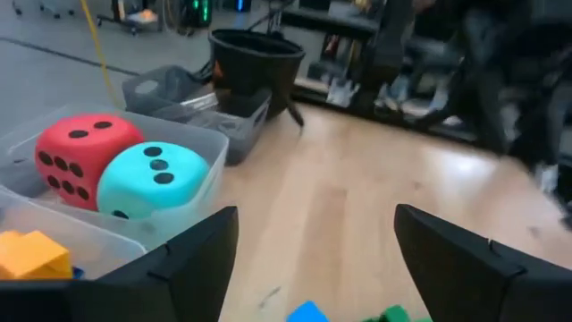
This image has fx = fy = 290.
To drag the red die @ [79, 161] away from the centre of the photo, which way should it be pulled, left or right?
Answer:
left
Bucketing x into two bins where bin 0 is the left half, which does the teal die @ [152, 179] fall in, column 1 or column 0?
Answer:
column 0
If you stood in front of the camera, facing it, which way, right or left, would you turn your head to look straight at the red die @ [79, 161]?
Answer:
right
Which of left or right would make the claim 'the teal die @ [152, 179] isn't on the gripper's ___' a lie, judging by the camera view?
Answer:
left
